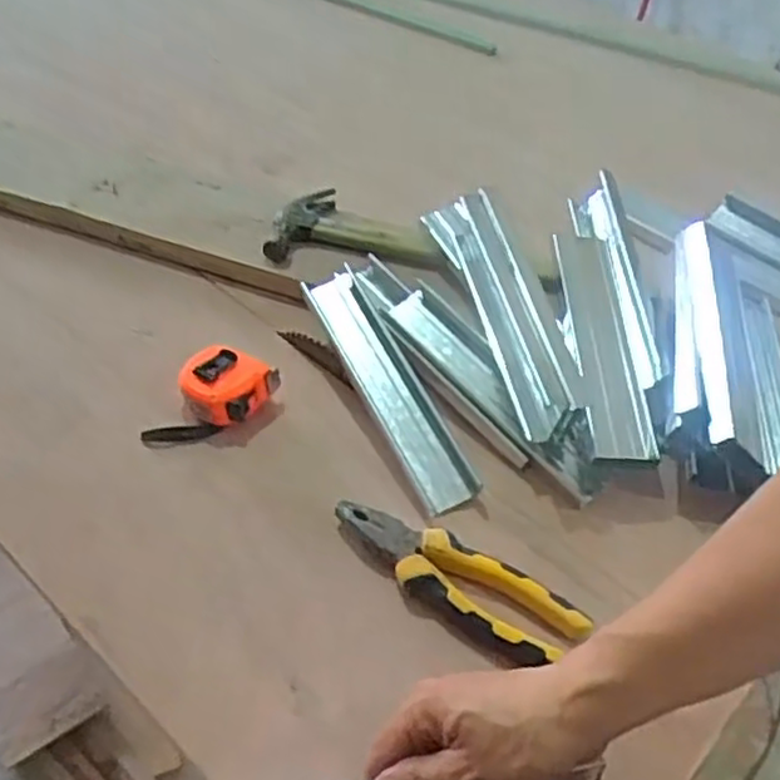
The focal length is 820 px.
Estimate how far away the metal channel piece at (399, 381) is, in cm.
69.4
